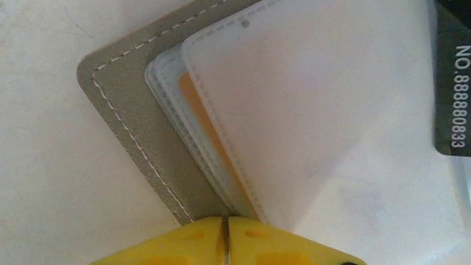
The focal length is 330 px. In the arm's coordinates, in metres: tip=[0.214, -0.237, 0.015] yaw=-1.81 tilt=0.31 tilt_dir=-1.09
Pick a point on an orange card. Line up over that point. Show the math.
Orange card: at (202, 118)
Spot straight below the gripper: (223, 227)
Error right in the picture ≈ -0.007 m
Error up in the picture ≈ 0.035 m
Picture right, in the arm's axes = (cos(yaw), sin(yaw)) = (cos(-1.81), sin(-1.81)) = (-0.237, -0.972)
Picture up, in the arm's axes = (-sin(yaw), cos(yaw)) = (0.972, -0.237)
Move = error right × picture right + error up × picture up = -0.007 × (-0.237, -0.972) + 0.035 × (0.972, -0.237) = (0.036, -0.001) m
Target = tip + move = (0.214, -0.237) + (0.036, -0.001) = (0.250, -0.238) m
Length of the move = √(0.036² + (-0.001)²) = 0.036 m
Lined up before the move (within 0.02 m)? 0.036 ≥ 0.02, so no
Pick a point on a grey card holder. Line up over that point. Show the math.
Grey card holder: at (131, 118)
Spot straight below the gripper: (223, 227)
Error right in the picture ≈ -0.023 m
Error up in the picture ≈ 0.036 m
Picture right, in the arm's axes = (cos(yaw), sin(yaw)) = (cos(-1.81), sin(-1.81)) = (-0.237, -0.972)
Picture up, in the arm's axes = (-sin(yaw), cos(yaw)) = (0.972, -0.237)
Move = error right × picture right + error up × picture up = -0.023 × (-0.237, -0.972) + 0.036 × (0.972, -0.237) = (0.040, 0.014) m
Target = tip + move = (0.214, -0.237) + (0.040, 0.014) = (0.254, -0.223) m
Length of the move = √(0.040² + 0.014²) = 0.042 m
Lined up before the move (within 0.02 m)? 0.042 ≥ 0.02, so no
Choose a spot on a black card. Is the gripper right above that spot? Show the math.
Black card: at (458, 75)
Spot straight below the gripper: (223, 227)
Error right in the picture ≈ 0.060 m
Error up in the picture ≈ 0.042 m
Picture right, in the arm's axes = (cos(yaw), sin(yaw)) = (cos(-1.81), sin(-1.81)) = (-0.237, -0.972)
Picture up, in the arm's axes = (-sin(yaw), cos(yaw)) = (0.972, -0.237)
Move = error right × picture right + error up × picture up = 0.060 × (-0.237, -0.972) + 0.042 × (0.972, -0.237) = (0.027, -0.068) m
Target = tip + move = (0.214, -0.237) + (0.027, -0.068) = (0.241, -0.305) m
Length of the move = √(0.027² + (-0.068)²) = 0.073 m
Lined up (within 0.02 m)? 0.073 ≥ 0.02, so no
